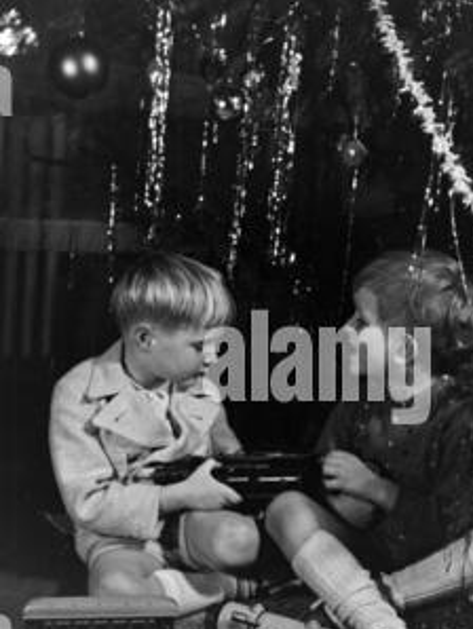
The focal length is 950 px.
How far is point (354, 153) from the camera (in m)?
2.834
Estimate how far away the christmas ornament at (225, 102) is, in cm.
273.4
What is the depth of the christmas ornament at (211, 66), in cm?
271.9
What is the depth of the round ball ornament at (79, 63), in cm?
260.4
